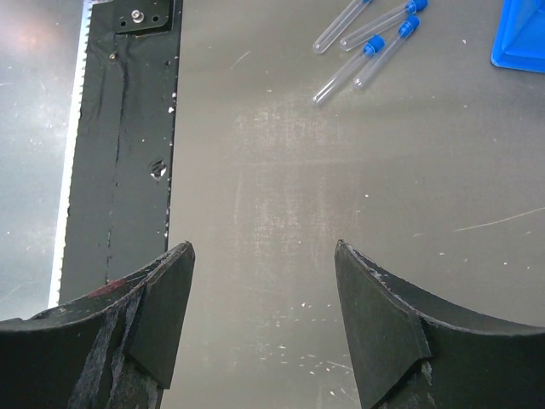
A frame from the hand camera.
Drag the blue-capped test tube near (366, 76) horizontally toward the nearest side edge of the frame. Which of its sides is at the front, right or left?
Right.
If the photo were rotated a quarter turn clockwise, would the blue cap near (375, 44) end up nearer the bottom or top?
Bottom.
In the camera view, is neither 'the gripper is right of the blue cap near (375, 44)' nor 'the blue cap near (375, 44) is left of the gripper' false?
No.
